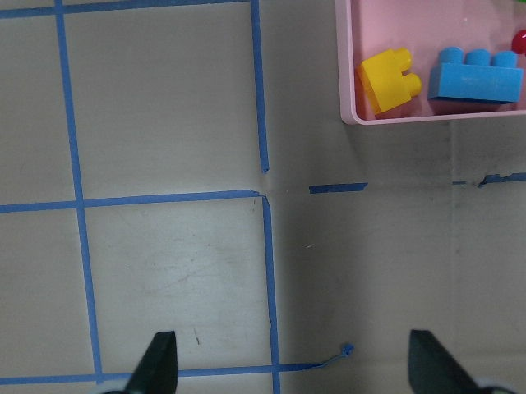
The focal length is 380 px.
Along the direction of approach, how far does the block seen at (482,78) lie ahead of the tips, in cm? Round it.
30
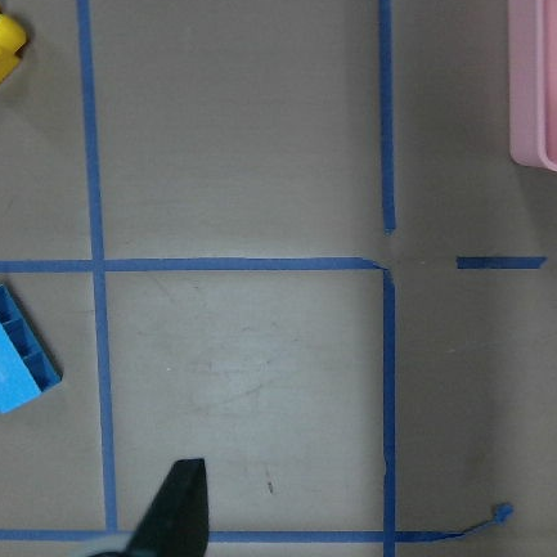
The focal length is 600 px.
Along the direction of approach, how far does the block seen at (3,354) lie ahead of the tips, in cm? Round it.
30
